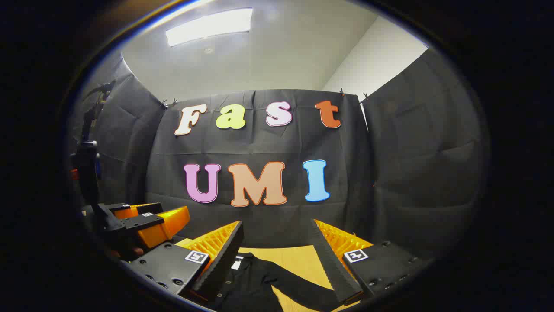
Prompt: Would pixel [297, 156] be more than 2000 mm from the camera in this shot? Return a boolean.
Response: false

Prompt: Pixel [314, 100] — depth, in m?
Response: 1.006 m

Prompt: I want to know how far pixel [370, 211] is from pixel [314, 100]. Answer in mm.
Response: 1075 mm

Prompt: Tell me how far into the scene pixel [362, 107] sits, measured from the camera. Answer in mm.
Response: 1023 mm

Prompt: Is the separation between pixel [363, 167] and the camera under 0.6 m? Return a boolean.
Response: false

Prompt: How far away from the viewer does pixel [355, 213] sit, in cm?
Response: 83.8 cm

